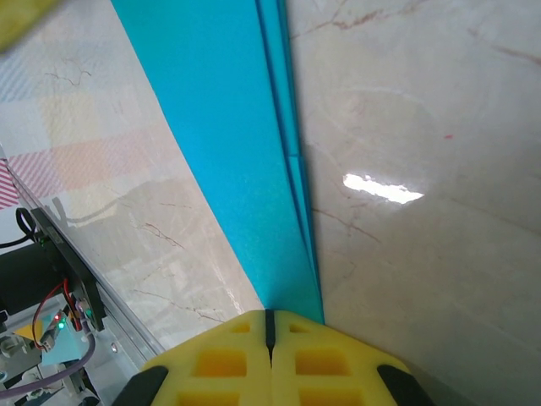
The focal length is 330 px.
The remaining forward travel before the fingers are even with the plane is 0.009 m.
The side-to-side move that centers the gripper on the plane is 0.011 m to the left.
The up/down move of the end effector in its own frame that lines it up with the plane is 0.048 m up.
